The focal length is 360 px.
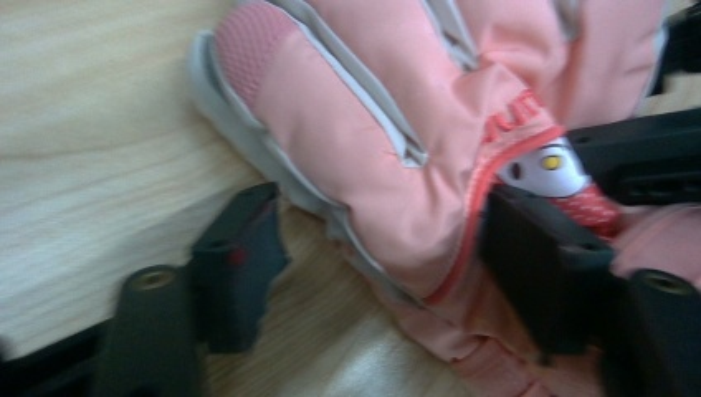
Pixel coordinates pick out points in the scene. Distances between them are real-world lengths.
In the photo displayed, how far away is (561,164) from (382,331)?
0.230 feet

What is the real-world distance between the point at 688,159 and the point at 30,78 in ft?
0.539

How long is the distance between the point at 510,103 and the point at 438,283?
0.165 ft

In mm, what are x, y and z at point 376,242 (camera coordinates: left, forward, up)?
(-7, 92, -11)

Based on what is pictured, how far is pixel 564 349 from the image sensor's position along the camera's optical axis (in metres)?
0.067

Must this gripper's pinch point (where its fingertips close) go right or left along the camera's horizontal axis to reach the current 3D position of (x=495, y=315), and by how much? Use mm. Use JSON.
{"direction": "right", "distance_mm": 26}

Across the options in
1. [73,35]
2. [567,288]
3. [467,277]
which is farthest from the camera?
[73,35]

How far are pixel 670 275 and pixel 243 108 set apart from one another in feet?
0.324

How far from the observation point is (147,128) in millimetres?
108

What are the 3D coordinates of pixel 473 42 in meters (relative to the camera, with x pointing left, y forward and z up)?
(-0.036, 0.106, 0.046)

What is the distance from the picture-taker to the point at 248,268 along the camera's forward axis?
0.072m

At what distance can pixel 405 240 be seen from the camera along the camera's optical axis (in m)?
0.091

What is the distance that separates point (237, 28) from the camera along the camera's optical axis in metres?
0.088

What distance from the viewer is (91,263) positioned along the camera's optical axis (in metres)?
0.092

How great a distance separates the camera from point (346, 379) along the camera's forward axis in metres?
0.105

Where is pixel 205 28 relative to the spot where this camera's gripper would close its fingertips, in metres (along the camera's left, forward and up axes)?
(0.060, 0.011, 0.067)

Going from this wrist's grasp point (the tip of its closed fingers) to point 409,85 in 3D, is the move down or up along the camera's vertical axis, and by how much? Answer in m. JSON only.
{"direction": "up", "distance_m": 0.036}

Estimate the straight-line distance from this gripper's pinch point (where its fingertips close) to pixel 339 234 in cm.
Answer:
1.5

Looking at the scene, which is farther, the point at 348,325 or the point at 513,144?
the point at 348,325

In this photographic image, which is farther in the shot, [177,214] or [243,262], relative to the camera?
[177,214]

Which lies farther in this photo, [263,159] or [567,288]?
[263,159]

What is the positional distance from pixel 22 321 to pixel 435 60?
120 mm

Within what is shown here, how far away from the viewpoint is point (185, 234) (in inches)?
4.02

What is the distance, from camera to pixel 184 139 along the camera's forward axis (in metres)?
0.110

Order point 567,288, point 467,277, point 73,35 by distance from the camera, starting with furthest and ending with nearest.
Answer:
point 73,35
point 467,277
point 567,288

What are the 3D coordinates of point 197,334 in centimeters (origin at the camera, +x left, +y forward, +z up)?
(2.4, 5.7, -2.2)

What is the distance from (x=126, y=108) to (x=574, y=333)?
128mm
